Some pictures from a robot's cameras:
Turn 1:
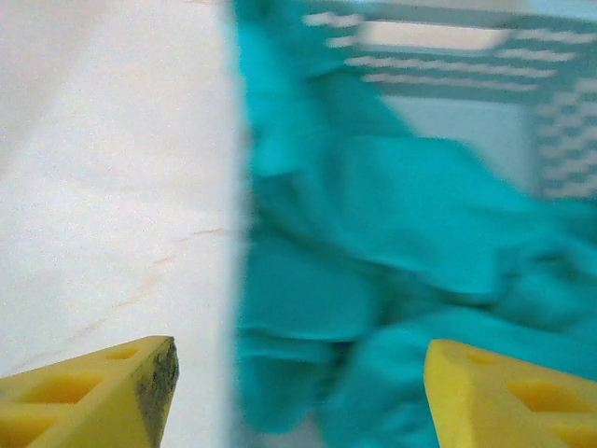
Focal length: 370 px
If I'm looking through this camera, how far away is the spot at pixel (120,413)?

approximately 6.8 centimeters

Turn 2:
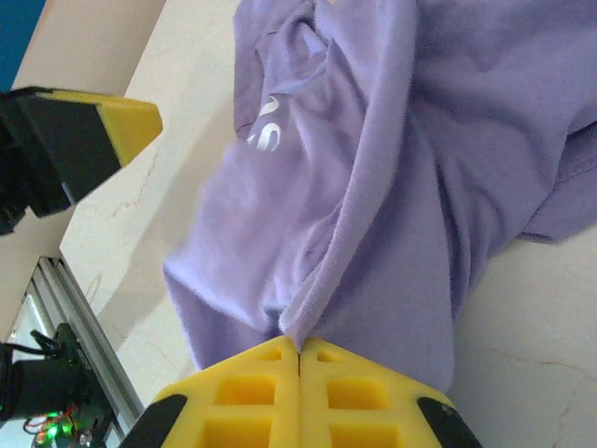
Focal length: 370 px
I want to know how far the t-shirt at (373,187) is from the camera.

approximately 10.4 centimeters

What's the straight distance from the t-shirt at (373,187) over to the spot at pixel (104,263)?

approximately 47.0 centimeters

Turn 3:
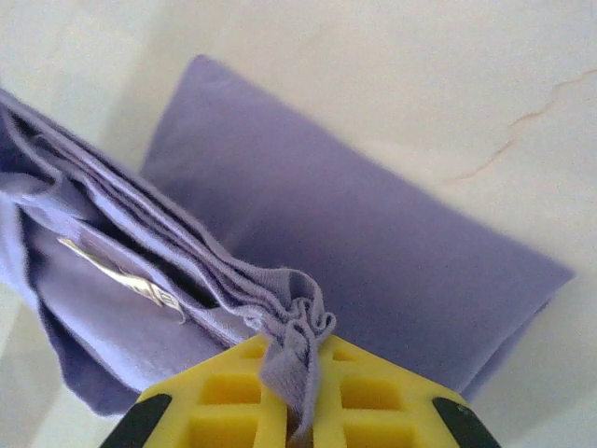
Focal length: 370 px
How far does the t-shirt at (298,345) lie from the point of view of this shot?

approximately 8.2 centimeters

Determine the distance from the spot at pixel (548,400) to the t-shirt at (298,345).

approximately 12.4 centimeters

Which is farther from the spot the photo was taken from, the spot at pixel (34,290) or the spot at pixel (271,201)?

the spot at pixel (271,201)

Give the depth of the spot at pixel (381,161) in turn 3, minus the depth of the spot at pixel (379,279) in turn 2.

6.5 centimeters

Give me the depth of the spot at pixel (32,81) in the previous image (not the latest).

approximately 56.9 centimeters

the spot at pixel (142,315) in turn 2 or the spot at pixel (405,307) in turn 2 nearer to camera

the spot at pixel (405,307) in turn 2

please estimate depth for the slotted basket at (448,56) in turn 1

approximately 24.6 centimeters

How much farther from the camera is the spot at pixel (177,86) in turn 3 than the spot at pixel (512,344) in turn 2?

9.5 centimeters

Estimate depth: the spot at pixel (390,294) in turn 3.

approximately 17.7 centimeters

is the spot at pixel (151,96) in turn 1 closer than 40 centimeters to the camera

yes

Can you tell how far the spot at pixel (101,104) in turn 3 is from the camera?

approximately 32.0 centimeters

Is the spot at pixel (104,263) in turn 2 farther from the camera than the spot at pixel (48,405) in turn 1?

yes

